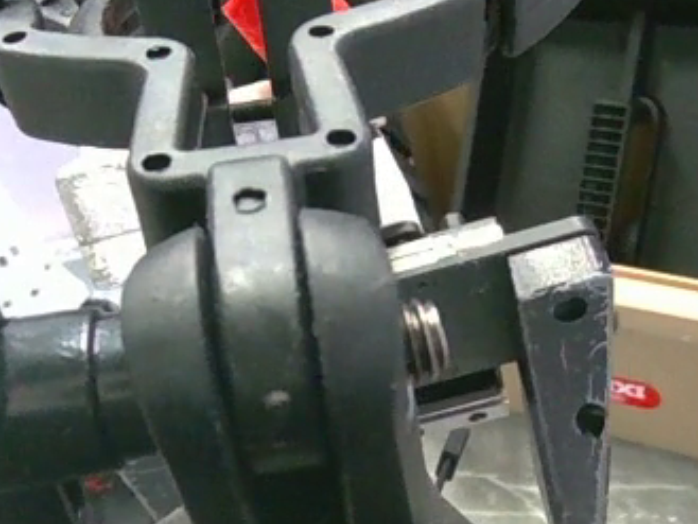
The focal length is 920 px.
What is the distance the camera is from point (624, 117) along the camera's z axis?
0.587 m

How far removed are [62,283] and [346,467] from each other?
533 millimetres

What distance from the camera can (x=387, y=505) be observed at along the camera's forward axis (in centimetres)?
8.1

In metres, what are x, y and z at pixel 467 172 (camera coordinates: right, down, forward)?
(0.084, -0.062, 0.649)

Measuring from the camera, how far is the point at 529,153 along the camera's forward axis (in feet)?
2.163

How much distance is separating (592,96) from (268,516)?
60.0cm

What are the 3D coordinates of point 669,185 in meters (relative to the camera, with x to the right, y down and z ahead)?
(0.215, -0.051, 0.615)

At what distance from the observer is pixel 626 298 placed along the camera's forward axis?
468 millimetres

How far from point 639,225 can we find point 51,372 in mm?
571

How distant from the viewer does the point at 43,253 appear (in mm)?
574

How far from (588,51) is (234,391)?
23.99 inches

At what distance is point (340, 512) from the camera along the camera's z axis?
0.081m

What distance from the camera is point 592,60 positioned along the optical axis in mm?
638

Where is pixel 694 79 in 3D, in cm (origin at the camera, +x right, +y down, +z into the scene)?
(22.7, -11.9, 60.5)

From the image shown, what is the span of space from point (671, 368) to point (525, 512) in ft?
0.476

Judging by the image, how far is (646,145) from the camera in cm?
60.9

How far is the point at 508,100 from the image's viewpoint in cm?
66.0
